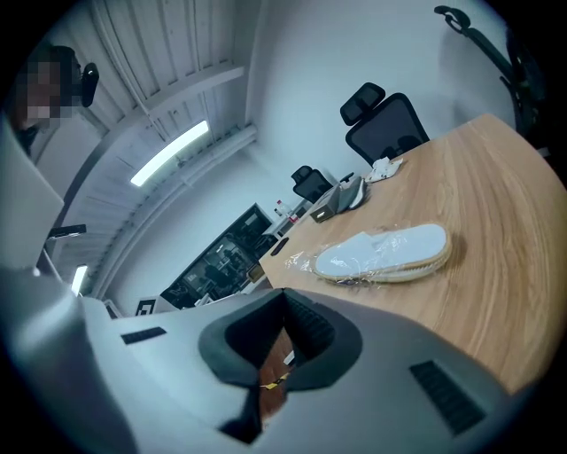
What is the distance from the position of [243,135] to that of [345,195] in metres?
2.646

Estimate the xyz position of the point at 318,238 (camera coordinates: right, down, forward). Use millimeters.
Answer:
(141, 50, 542)

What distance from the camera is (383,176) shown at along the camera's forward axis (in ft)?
1.497

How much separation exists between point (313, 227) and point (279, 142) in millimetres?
2141

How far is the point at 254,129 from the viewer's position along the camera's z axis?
7.742 feet

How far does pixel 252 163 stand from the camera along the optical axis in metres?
2.965

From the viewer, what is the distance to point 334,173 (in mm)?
1872

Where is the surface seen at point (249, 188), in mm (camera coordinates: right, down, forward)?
(-793, -850, 2934)

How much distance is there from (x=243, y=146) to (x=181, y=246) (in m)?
2.520

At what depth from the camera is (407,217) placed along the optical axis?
0.778ft

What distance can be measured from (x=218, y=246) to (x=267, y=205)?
143.9 centimetres

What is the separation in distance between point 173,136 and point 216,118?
0.888 metres

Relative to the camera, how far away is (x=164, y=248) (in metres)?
2.352

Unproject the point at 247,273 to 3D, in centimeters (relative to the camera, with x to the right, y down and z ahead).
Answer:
(-82.7, 107.5, 287.5)

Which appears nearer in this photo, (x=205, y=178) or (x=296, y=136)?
(x=296, y=136)

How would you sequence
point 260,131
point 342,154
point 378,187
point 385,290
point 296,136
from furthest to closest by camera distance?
point 260,131, point 296,136, point 342,154, point 378,187, point 385,290

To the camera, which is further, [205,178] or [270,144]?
[205,178]

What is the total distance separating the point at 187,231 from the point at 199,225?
1.024 feet

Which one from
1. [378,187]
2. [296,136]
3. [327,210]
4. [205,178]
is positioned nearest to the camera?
[378,187]

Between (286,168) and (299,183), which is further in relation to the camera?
(286,168)

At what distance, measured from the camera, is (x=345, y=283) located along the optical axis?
0.247 metres

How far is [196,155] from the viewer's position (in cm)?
246.6

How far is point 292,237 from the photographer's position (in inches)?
33.20
